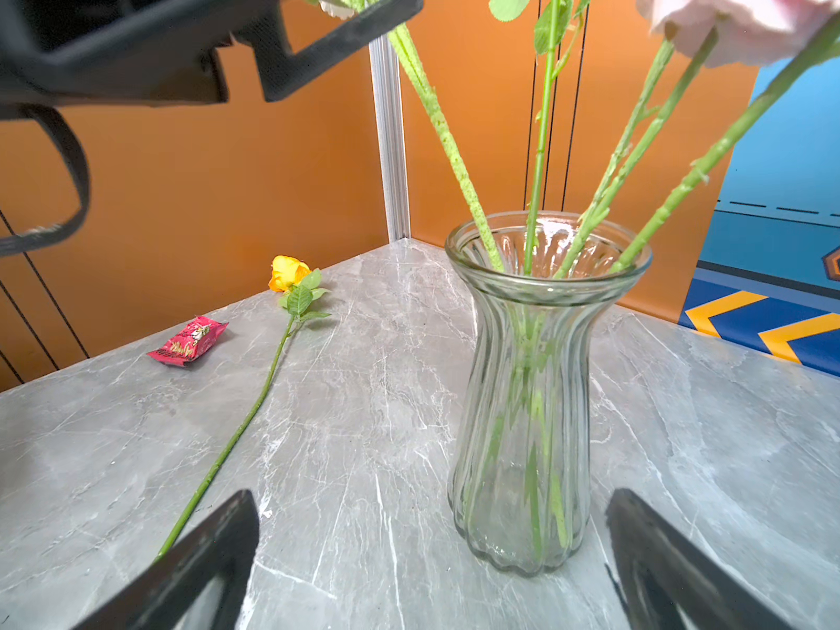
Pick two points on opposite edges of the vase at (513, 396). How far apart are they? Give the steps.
Real size ≈ 22.4 cm
Endpoints: (475, 553), (558, 212)
Size in pixels = √((558 - 475)² + (553 - 212)²) = 351 px
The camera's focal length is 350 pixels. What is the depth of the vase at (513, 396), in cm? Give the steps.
Distance from the camera = focal length · real size / size in pixels = 350 · 22.4 / 351 = 22.3 cm
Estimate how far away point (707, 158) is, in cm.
12.7
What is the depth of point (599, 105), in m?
0.505
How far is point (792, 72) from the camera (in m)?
0.109
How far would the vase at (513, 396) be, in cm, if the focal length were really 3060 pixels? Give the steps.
Distance from the camera = focal length · real size / size in pixels = 3060 · 22.4 / 351 = 195.3 cm
